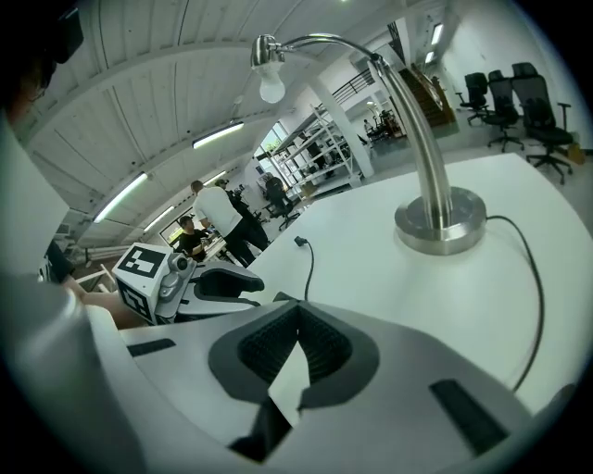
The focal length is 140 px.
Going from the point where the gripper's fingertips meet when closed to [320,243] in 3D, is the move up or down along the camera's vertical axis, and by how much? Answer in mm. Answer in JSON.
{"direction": "up", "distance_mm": 29}

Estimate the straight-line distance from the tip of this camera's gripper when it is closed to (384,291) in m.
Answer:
0.13

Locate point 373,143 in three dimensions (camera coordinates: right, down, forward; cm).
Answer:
(240.4, -288.4, 372.2)

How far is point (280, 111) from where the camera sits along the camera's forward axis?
3004 mm

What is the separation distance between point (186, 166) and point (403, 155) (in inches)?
197.06

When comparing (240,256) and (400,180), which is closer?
(400,180)

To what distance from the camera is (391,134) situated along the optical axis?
3.32m

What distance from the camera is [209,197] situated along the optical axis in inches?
57.90

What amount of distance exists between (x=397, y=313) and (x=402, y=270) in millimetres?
63

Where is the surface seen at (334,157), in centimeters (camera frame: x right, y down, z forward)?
(85.2, -183.7, 308.8)

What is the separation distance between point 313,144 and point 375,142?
7.374 ft

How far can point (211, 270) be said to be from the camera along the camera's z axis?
18.6 cm

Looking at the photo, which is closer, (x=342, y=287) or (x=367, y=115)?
(x=342, y=287)

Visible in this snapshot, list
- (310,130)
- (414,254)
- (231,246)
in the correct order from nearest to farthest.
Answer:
(414,254)
(231,246)
(310,130)

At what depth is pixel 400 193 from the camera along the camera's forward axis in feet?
1.02

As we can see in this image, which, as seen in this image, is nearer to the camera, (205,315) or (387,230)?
(205,315)

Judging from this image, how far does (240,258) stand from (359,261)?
1.82 meters

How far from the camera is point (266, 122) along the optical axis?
3273 mm

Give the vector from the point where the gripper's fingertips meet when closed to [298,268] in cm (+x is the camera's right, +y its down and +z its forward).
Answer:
(0.7, 2.9, 21.6)

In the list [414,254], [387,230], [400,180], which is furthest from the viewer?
[400,180]

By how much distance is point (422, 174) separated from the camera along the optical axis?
147mm

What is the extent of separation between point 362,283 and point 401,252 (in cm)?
7.9

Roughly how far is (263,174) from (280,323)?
4.97 m

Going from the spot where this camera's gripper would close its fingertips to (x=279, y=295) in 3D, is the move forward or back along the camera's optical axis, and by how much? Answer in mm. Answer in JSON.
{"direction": "forward", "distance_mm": 111}

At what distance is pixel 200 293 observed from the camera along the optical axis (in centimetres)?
15.4

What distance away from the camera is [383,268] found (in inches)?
7.50

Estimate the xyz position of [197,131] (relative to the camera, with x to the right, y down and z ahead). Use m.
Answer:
(-1.991, -2.019, 2.046)
